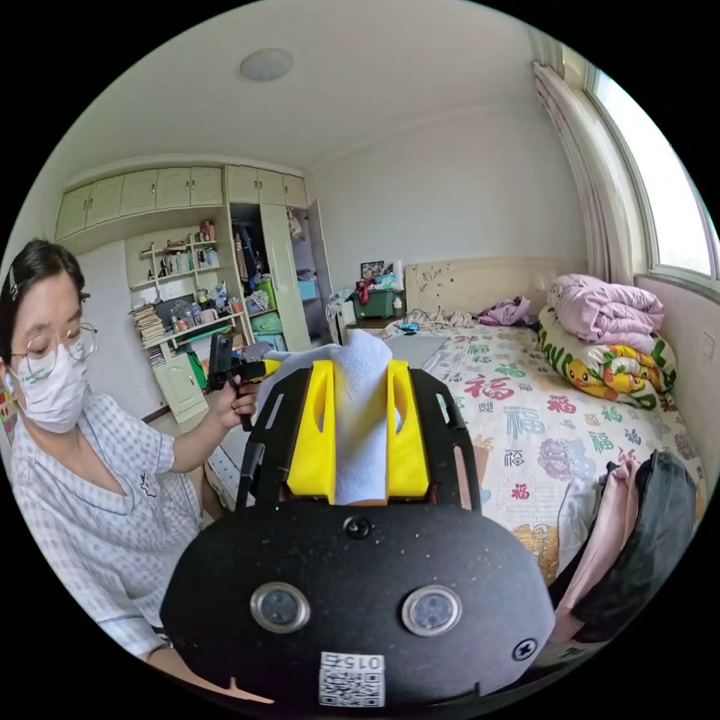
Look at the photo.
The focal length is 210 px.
[request] What's nearer the camera in this picture, the spot at pixel (371, 238) or the spot at pixel (367, 547)?
[reply] the spot at pixel (367, 547)
[request] What's nearer the camera in this picture, the spot at pixel (363, 289) or the spot at pixel (520, 379)?
[reply] the spot at pixel (520, 379)
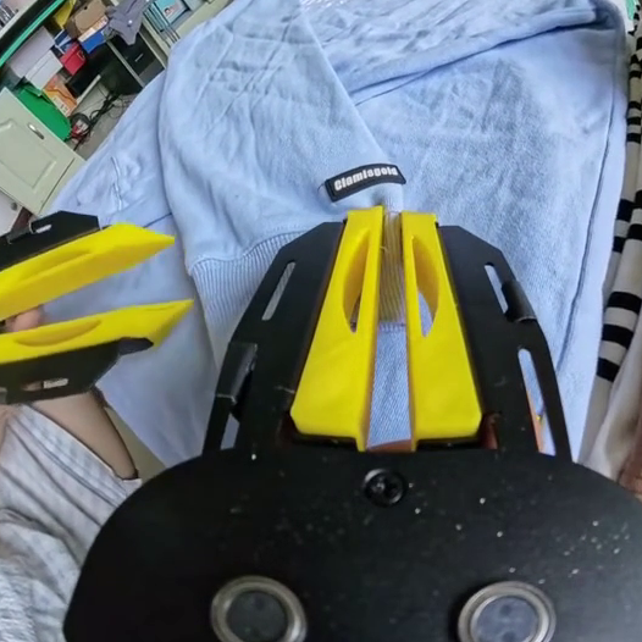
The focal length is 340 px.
[request] What's nearer the camera in this picture, the spot at pixel (201, 97) or the spot at pixel (483, 7)?
[reply] the spot at pixel (483, 7)
[request] What's nearer the camera in this picture, the spot at pixel (427, 380) or the spot at pixel (635, 321)?
[reply] the spot at pixel (427, 380)
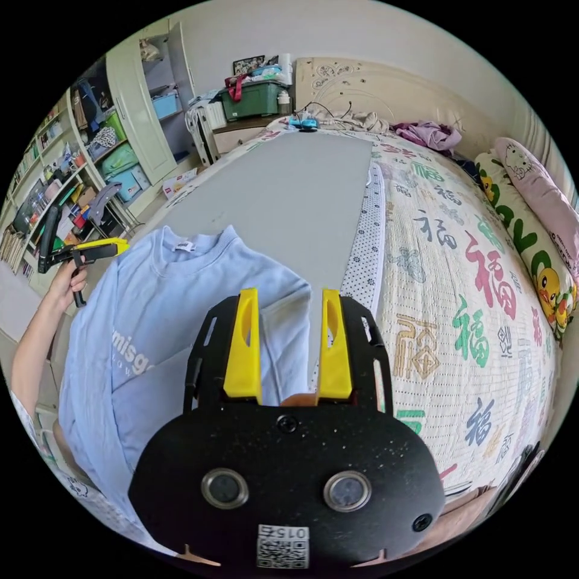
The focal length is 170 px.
[request] What's nearer the camera in this picture, the spot at pixel (292, 241) or the spot at pixel (399, 350)?
[reply] the spot at pixel (399, 350)
[request] What's nearer the camera in this picture, the spot at pixel (425, 231) or the spot at pixel (271, 283)?
[reply] the spot at pixel (271, 283)
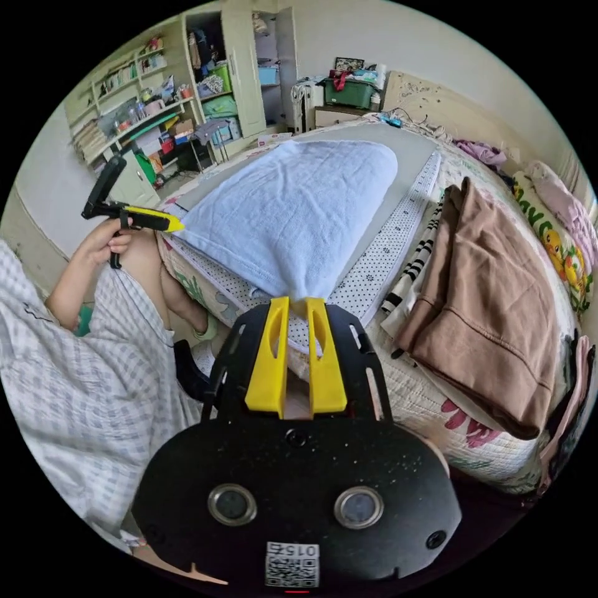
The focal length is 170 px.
[request] What's nearer the camera in this picture, the spot at pixel (322, 316) or the spot at pixel (251, 381)?
[reply] the spot at pixel (251, 381)
[request] What's nearer the camera in this picture, the spot at pixel (179, 170) or the spot at pixel (361, 360)?
[reply] the spot at pixel (361, 360)
